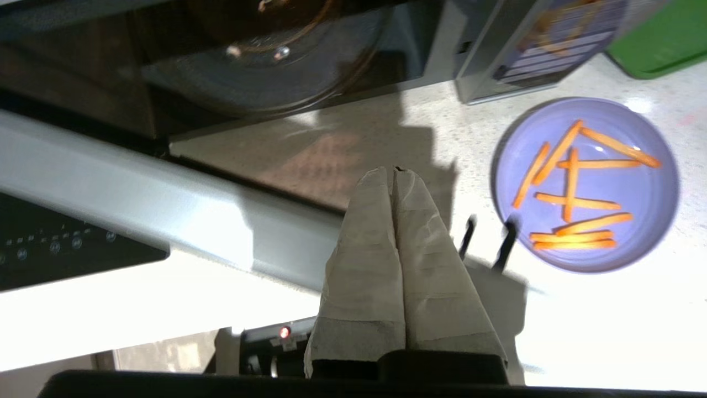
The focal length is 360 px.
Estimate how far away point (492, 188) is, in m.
0.41
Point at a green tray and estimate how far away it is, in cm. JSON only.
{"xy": [664, 46], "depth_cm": 40.5}
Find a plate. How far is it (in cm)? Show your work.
Pixel: (642, 187)
Endpoints: (518, 125), (656, 242)
Span in pixels = √((656 - 518)² + (242 - 125)²) = 181 px
True span ≈ 19.8 cm
Distance = focal length · true span / span in pixels = 360 · 19.8 / 181 = 39.4 cm
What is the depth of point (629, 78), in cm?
40.4
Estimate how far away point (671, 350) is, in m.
0.40
